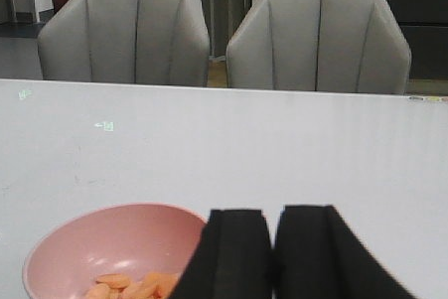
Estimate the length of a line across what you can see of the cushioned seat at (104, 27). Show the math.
Actual size ≈ 43.9 cm
Edges: (45, 25), (206, 32)
Size in pixels = √((206 - 45)² + (32 - 25)²) = 161 px
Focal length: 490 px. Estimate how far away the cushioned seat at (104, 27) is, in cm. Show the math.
Distance = focal length × actual size / size in pixels = 490 × 43.9 / 161 = 133.6 cm
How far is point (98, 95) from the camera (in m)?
0.89
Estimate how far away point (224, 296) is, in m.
0.08
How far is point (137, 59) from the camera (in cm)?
143.8
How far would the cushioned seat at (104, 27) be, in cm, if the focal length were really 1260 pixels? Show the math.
Distance = focal length × actual size / size in pixels = 1260 × 43.9 / 161 = 343.6 cm
